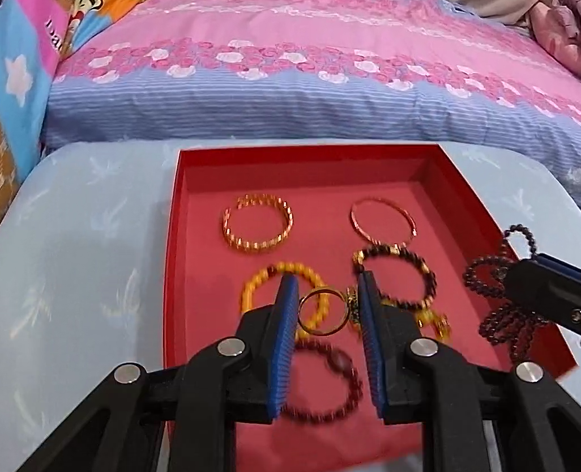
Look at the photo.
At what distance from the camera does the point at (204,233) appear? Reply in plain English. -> That's 27.8 centimetres.
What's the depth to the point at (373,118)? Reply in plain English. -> Maybe 40.2 centimetres.
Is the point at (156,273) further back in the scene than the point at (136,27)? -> No
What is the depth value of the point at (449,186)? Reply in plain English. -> Estimated at 29.3 centimetres.
